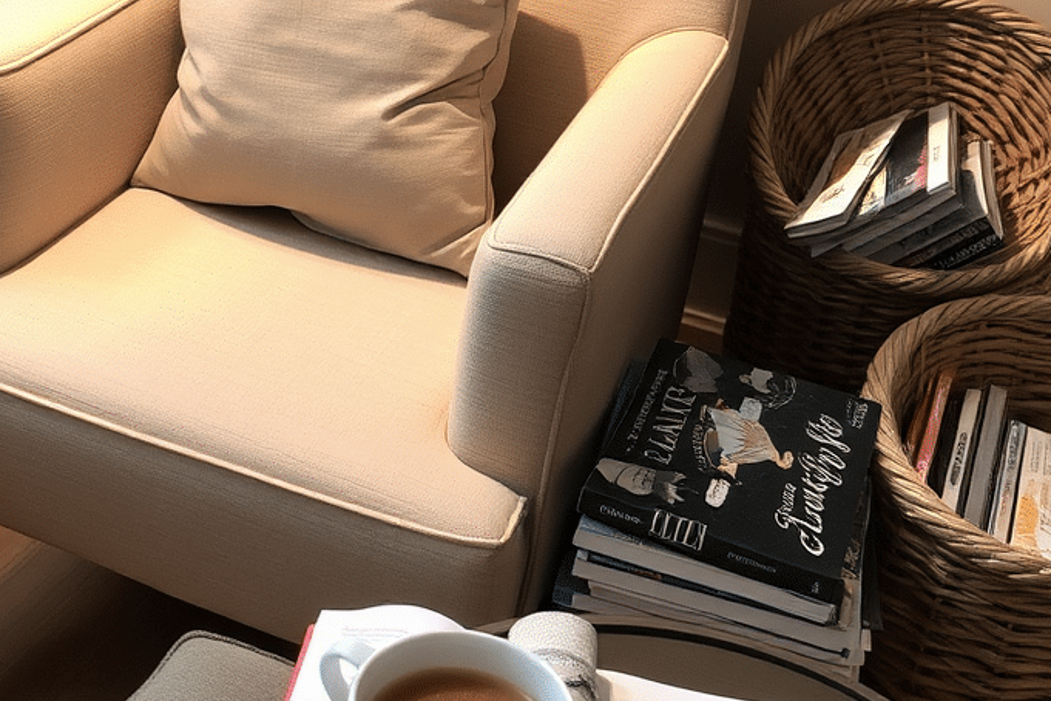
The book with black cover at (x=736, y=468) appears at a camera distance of 6.7 feet.
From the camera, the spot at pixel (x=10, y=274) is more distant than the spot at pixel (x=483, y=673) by 2.5 feet.
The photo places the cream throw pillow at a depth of 7.4 feet.
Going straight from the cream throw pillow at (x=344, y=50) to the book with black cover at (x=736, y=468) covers 1.6 feet.
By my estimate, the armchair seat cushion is 6.8 feet from the camera.
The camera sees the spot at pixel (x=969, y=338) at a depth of 7.6 feet.
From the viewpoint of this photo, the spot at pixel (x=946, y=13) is 8.4 feet away.
